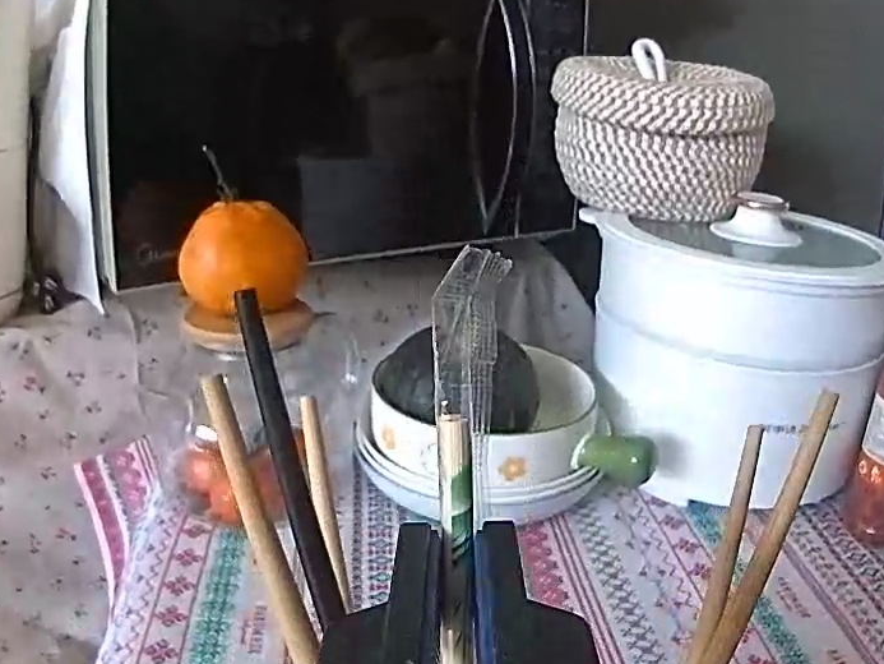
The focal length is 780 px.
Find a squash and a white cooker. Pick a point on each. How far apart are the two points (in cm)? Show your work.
Squash: pixel (244, 241), depth ≈ 45.3 cm
White cooker: pixel (726, 322), depth ≈ 46.3 cm
Gap across the image ≈ 29.7 cm
Depth gap = 46.3 - 45.3 = 1.0 cm
Straight-line distance = sqrt(gap across the image^2 + depth gap^2) = sqrt(29.7^2 + 1.0^2) = 29.7 cm
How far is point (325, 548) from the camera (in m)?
0.141
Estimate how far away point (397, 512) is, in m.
0.509
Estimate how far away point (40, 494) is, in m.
0.563
